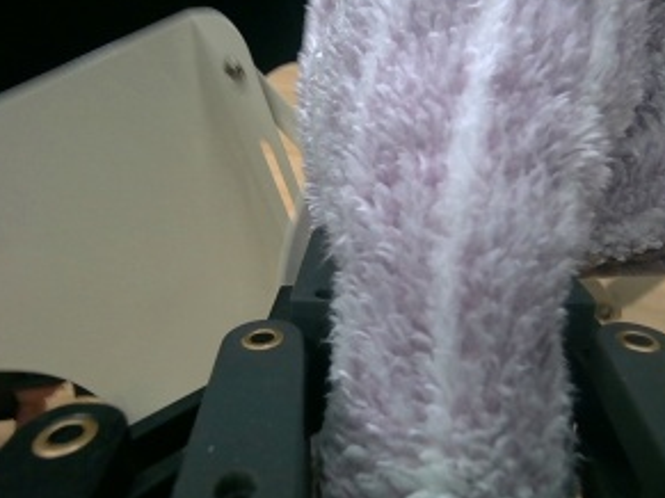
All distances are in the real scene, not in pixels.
Based on this photo, what's the distance between the spot at (430, 421) and the spot at (579, 446)? A rough figure will do. Say it as you would aloud. One inch
Tell me the distance from the viewpoint to the spot at (579, 446). A rough figure will do. Say it as you would aloud. Three inches
Any idea how far the spot at (339, 387) is from the spot at (426, 209)? A rough figure will do. Say it as you would aloud. One inch
How far into the scene is the spot at (426, 209), counting from the camera? A rough figure will do. Say it as you would aloud. Three inches
